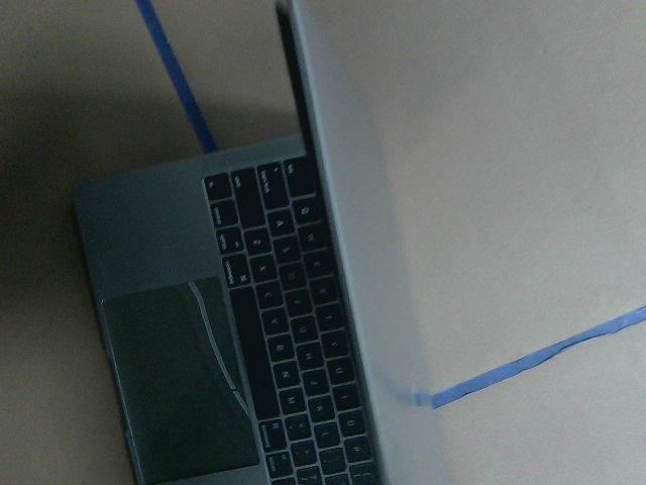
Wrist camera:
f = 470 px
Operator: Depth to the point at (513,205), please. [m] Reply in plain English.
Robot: Along the camera's viewing axis, the point at (513,205) is 0.330 meters out.
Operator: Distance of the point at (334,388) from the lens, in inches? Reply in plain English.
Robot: From the lens, the point at (334,388) is about 12.6 inches away.
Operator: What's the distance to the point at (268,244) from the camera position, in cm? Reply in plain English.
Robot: Measured from the camera, the point at (268,244) is 32.0 centimeters away.
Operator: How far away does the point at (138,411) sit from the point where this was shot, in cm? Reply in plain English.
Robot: The point at (138,411) appears at a camera distance of 33.2 centimeters.
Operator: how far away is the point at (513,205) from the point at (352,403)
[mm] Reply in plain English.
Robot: Between the point at (352,403) and the point at (513,205), the distance is 177 millimeters.
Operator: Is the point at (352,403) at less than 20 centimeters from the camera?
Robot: No
